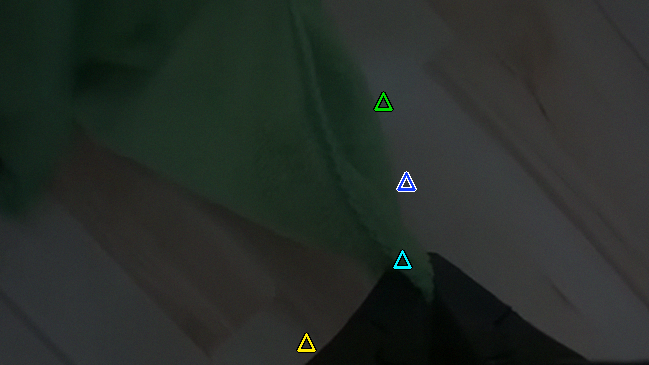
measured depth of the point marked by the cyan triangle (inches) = 4
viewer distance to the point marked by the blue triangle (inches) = 8
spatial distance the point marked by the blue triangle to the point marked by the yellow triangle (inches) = 3
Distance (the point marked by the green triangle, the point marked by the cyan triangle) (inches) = 5
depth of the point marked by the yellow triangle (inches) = 8
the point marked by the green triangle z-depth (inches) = 8
